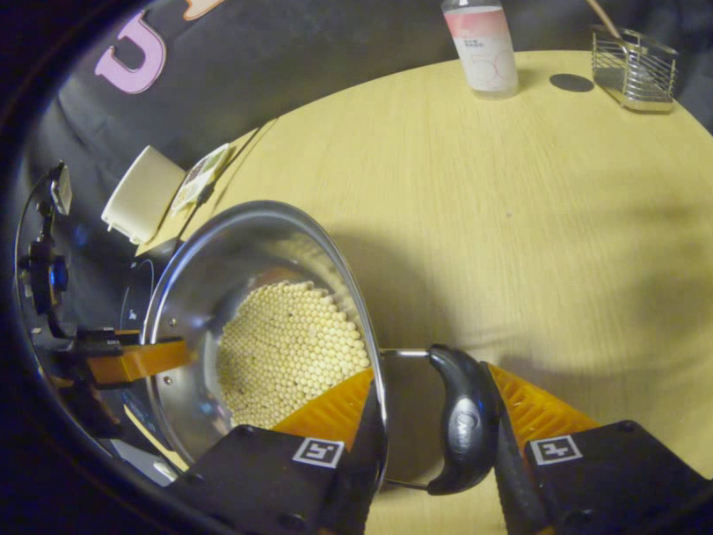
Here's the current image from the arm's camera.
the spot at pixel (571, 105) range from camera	187 mm
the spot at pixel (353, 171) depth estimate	290 mm
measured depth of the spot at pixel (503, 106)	230 mm
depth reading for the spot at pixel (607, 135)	156 mm
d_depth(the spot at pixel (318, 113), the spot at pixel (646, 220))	292 mm
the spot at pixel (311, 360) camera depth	212 mm
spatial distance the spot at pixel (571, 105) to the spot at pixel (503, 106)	80 mm
